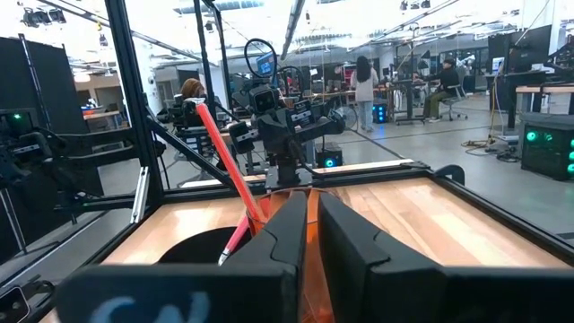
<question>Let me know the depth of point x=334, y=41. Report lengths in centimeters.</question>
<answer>422.1 centimeters</answer>
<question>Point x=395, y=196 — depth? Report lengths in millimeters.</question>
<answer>644 millimeters</answer>
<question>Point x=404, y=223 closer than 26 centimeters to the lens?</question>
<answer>nope</answer>
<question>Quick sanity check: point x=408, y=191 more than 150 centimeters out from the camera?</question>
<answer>nope</answer>
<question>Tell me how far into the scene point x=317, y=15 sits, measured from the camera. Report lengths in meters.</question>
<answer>4.048 meters</answer>
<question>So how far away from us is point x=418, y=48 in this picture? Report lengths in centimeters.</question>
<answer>428.3 centimeters</answer>
